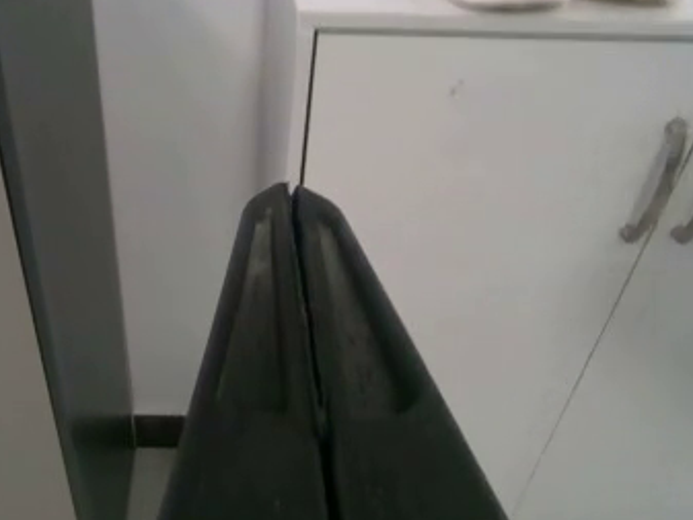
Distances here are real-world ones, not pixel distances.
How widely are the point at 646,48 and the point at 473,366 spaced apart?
0.939 feet

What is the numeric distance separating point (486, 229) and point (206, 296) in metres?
0.50

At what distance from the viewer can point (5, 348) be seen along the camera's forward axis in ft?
1.65

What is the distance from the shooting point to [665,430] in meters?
0.72

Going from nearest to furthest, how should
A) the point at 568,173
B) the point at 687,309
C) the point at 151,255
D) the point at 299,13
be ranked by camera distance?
the point at 299,13 < the point at 568,173 < the point at 687,309 < the point at 151,255

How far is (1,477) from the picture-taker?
614 millimetres

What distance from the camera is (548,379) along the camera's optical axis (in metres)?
0.63

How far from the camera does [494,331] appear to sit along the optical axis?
580 mm

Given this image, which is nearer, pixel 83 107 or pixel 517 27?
pixel 517 27

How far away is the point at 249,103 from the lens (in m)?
0.74

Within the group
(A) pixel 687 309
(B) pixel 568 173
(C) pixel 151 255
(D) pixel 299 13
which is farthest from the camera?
(C) pixel 151 255

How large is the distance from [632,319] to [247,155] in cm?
42.8

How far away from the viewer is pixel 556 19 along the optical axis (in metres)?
0.42

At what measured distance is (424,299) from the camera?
541 millimetres

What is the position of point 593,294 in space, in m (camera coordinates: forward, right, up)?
(0.573, 0.192, -0.027)

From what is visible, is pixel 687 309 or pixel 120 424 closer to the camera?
pixel 687 309

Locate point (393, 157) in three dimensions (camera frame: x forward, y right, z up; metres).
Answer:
(0.452, 0.029, 0.068)

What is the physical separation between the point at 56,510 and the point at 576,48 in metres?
0.62

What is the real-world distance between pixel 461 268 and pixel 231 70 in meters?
0.35

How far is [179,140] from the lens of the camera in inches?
29.64

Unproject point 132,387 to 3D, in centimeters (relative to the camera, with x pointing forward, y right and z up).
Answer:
(100.4, -32.9, -19.6)

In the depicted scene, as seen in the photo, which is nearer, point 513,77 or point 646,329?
point 513,77

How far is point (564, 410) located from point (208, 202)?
17.63 inches
